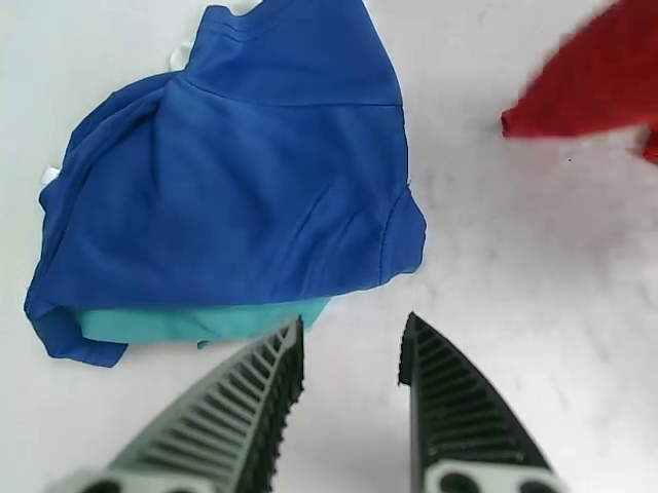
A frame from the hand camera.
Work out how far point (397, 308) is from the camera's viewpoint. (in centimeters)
It's 28.9 centimeters away.
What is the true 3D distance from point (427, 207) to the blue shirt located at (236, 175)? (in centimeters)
The distance is about 11.6 centimeters.
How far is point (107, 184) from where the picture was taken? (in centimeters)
26.2 centimeters or so.
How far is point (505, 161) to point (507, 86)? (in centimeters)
It's about 4.5 centimeters.
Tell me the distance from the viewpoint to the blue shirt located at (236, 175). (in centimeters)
Maybe 26.1 centimeters.
